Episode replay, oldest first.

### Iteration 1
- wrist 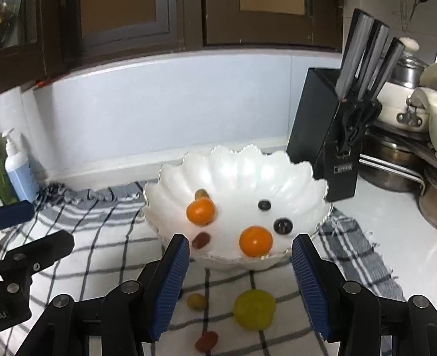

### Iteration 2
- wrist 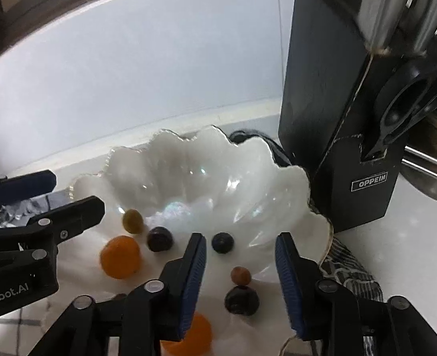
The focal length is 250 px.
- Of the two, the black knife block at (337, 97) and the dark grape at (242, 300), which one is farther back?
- The dark grape is the farther one.
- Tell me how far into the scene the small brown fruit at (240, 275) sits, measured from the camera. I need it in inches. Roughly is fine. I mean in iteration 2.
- It's about 8 inches away.
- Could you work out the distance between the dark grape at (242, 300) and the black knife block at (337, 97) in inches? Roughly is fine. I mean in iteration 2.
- 7 inches or so.
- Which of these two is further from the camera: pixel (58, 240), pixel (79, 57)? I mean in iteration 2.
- Pixel (79, 57) is farther.
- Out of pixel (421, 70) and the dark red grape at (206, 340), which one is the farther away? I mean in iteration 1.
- My answer is pixel (421, 70).
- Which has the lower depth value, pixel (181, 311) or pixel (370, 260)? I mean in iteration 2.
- Pixel (181, 311), it seems.
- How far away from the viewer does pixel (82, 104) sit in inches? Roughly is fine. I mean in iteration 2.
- About 12 inches from the camera.
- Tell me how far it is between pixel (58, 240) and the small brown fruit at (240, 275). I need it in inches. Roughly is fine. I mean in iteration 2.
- 6 inches
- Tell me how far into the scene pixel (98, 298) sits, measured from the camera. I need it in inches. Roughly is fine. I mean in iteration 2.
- Somewhere near 9 inches.
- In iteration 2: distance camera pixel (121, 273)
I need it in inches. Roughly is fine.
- 9 inches, roughly.
